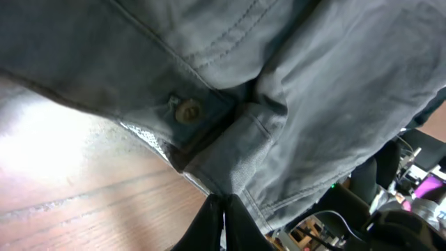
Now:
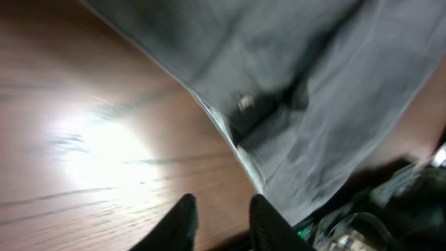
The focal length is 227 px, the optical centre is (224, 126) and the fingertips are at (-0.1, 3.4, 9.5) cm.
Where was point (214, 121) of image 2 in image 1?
[142, 141]
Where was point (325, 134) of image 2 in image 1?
[296, 134]
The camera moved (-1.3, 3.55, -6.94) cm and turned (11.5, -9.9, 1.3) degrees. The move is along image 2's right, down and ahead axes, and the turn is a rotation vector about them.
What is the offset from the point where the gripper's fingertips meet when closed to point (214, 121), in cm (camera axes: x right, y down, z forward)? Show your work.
Match in image 1: (142, 141)
Lens distortion: small
With the camera's turn undone = (142, 141) rotated by (-11.5, 9.9, -1.3) degrees = (183, 188)
Parallax in y = 188 - 121 = 67 px
Pixels from centre = 188 - 126 = 62 px
Depth = (focal length * move down - pixels from centre * move ahead) / parallax = (227 * 3.55 - 62 * (-6.94)) / 67 = (805.85 - (-430.28)) / 67 = 1236.13 / 67 = 18.4 cm
Right of the camera = (x - centre x) * depth / focal length = (214 - 224) * 18.4 / 227 = -0.8 cm
Down from the camera = (y - centre y) * depth / focal length = (121 - 126) * 18.4 / 227 = -0.4 cm
From the fingertips = (right, down, depth) - fingertips = (-0.8, -0.4, 18.4) - (-0.1, 3.4, 9.5) = (-0.7, -3.8, 8.9) cm
Between the fingers? no
